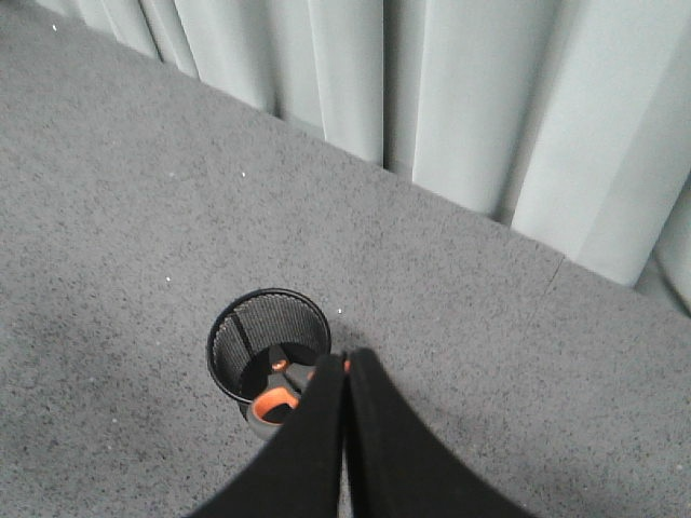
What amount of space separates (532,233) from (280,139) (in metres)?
0.30

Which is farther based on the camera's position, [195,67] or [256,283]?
[195,67]

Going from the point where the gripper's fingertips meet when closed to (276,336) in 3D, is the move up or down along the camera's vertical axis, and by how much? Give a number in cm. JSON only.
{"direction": "down", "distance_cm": 4.6}

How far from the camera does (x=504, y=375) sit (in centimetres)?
45.7

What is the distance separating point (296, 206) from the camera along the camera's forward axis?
0.56m

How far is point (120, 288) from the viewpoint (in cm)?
51.5

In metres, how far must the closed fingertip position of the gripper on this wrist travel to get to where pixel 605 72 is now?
0.34

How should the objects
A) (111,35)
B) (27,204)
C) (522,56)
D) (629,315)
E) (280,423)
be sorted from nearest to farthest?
(280,423) < (522,56) < (629,315) < (27,204) < (111,35)

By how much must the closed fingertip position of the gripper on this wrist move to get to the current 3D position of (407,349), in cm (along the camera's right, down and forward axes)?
(5.1, 5.9, 35.5)

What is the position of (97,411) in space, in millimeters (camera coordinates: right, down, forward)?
(-212, 138, 448)

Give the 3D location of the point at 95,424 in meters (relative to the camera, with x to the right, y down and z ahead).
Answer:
(-0.211, 0.147, 0.442)

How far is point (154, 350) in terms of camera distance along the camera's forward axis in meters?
0.48

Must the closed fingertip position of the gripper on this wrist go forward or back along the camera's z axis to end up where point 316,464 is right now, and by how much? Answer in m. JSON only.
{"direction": "back", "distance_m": 0.046}

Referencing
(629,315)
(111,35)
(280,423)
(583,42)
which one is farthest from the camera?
(111,35)

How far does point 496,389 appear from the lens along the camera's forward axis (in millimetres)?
450

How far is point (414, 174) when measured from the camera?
56.8 cm

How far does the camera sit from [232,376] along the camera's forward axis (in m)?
0.42

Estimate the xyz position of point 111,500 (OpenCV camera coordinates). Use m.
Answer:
(-0.183, 0.194, 0.410)

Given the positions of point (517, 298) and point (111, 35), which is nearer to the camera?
point (517, 298)

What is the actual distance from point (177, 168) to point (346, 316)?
0.27 m

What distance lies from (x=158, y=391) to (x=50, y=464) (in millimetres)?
95

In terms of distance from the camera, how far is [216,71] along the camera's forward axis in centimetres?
64.2

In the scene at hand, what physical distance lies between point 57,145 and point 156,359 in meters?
0.32

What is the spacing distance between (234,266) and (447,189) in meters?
0.23

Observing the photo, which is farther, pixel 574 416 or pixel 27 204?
pixel 27 204

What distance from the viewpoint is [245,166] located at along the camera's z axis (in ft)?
1.96

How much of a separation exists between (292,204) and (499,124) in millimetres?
227
